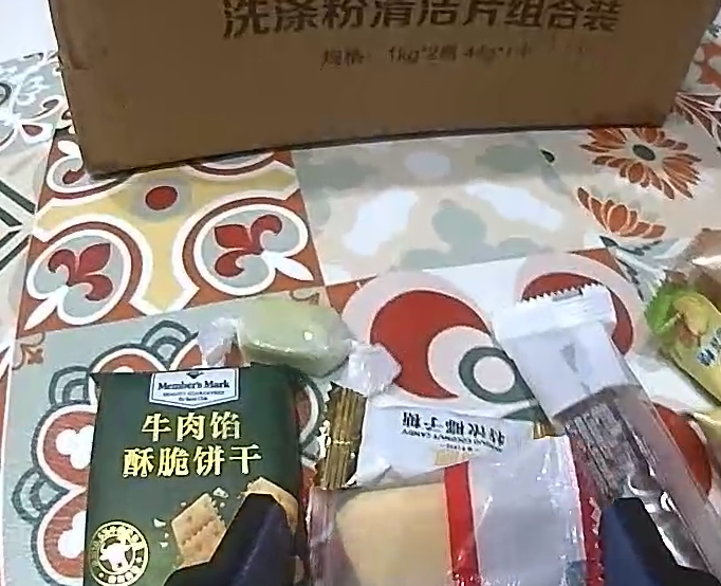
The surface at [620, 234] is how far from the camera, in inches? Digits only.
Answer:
8.0
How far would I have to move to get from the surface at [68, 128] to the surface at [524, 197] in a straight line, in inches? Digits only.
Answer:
7.0
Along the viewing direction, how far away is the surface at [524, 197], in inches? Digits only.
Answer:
8.4
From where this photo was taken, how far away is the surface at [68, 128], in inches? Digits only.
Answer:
9.3
